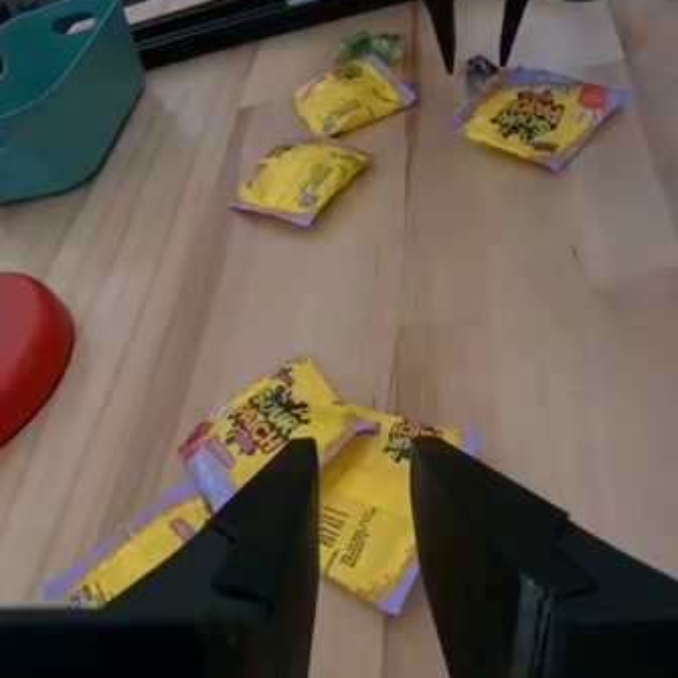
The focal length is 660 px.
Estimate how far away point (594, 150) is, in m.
0.37
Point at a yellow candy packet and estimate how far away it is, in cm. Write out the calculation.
Location: (357, 94)
Edges: (300, 116), (398, 77)
Size in the image = sqrt((398 - 300)**2 + (116 - 77)**2) = 105 px
Real size ~ 7.6 cm
Depth = focal length * real size / size in the image = 660 * 7.6 / 105 = 47.8 cm
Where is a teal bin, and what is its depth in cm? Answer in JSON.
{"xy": [29, 146], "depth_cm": 49.5}
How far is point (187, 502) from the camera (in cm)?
29.2
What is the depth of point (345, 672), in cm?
23.6
